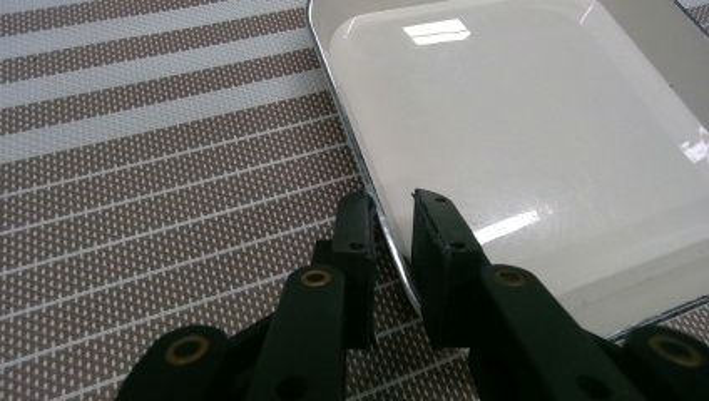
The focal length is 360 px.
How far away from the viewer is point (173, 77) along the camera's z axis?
13.5cm

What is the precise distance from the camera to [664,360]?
0.170 feet

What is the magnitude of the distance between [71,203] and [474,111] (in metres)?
0.141

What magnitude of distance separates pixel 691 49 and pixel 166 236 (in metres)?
0.209

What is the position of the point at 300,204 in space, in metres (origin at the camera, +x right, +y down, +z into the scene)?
(-0.018, 0.001, 0.118)

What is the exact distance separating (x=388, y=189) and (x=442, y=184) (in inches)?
0.73

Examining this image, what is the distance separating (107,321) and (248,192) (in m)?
0.053

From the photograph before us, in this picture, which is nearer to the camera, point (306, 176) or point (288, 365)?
point (288, 365)

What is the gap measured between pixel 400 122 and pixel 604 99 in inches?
3.42

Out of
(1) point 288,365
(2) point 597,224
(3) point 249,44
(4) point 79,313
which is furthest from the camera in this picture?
(3) point 249,44

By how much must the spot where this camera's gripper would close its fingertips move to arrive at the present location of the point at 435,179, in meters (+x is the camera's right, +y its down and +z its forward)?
(0.018, -0.015, 0.011)

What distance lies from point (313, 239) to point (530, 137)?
8.9 centimetres

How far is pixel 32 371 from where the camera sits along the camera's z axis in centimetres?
9.3

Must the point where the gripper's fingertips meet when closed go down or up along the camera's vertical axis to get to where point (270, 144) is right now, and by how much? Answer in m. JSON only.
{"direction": "up", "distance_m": 0.027}

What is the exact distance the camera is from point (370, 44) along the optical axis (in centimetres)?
14.8

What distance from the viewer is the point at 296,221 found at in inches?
4.54

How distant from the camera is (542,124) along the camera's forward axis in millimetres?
139

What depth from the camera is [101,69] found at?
0.440ft

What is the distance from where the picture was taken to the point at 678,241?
0.399 ft

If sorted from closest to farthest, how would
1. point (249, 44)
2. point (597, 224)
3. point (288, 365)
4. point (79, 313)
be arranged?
point (288, 365), point (79, 313), point (597, 224), point (249, 44)

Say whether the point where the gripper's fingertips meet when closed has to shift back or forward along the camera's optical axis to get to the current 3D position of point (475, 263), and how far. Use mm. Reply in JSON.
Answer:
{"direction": "back", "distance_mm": 41}

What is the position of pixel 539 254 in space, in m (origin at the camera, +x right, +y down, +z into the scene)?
(0.059, 0.017, 0.115)

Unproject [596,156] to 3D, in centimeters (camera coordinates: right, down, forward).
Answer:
(9.0, -1.6, 13.4)

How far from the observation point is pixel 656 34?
6.09 inches

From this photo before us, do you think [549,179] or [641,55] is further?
[641,55]

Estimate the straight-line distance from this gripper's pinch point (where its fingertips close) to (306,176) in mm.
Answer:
31

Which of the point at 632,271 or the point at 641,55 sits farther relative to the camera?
the point at 641,55
